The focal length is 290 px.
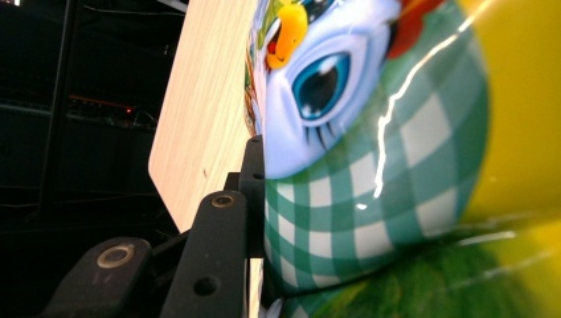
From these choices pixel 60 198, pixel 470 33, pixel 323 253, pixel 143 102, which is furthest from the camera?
pixel 143 102

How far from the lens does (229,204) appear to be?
0.273ft

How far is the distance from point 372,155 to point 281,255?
3.7 cm

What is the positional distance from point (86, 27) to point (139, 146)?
713mm

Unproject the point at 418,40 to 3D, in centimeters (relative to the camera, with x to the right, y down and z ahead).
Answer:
(2.4, -2.1, 5.0)

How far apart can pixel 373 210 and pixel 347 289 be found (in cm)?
2.1

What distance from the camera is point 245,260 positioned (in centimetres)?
6.5

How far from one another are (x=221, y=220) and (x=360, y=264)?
3.6cm

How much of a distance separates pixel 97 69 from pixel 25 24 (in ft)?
1.12

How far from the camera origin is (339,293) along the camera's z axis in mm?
66

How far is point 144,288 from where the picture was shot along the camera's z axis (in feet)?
0.21

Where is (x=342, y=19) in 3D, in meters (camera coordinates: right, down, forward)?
(0.013, -0.030, 0.061)

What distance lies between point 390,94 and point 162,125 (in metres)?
0.53

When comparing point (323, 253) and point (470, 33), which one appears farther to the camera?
point (323, 253)

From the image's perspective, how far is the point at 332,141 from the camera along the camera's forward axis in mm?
63

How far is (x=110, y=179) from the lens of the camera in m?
1.33

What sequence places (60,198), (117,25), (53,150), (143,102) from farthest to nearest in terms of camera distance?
(143,102)
(117,25)
(60,198)
(53,150)

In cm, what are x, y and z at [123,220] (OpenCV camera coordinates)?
(-70.2, 27.4, 128.1)

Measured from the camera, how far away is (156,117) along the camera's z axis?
1.86 meters

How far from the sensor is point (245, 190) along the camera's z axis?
0.10m

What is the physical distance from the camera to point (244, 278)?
6.0 centimetres

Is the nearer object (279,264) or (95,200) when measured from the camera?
(279,264)

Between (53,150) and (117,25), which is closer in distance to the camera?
(53,150)
